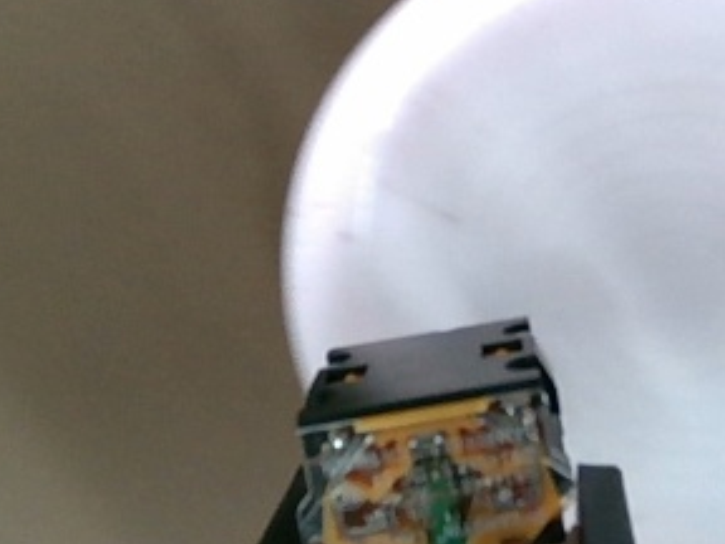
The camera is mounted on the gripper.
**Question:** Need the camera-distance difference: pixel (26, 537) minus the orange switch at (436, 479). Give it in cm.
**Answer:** 21.2

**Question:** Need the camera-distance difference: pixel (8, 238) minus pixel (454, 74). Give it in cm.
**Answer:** 7.6

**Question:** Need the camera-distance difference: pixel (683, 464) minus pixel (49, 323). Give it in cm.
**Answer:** -6.8

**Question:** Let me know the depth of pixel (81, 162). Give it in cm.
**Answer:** 28.0

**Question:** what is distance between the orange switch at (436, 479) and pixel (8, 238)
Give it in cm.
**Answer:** 20.6

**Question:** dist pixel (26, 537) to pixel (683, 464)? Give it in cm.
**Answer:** 21.3

